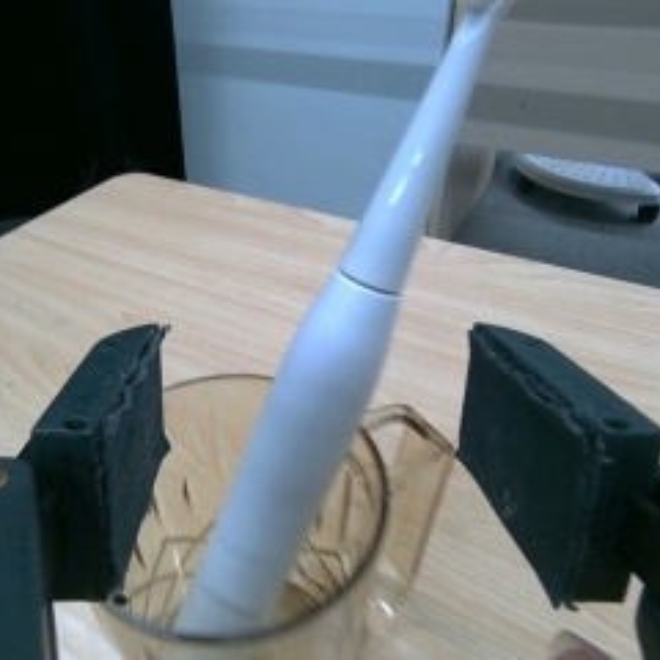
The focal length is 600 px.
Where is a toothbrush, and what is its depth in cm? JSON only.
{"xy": [334, 358], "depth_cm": 13.2}
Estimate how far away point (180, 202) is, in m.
0.499
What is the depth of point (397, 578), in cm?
21.5
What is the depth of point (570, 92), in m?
1.165
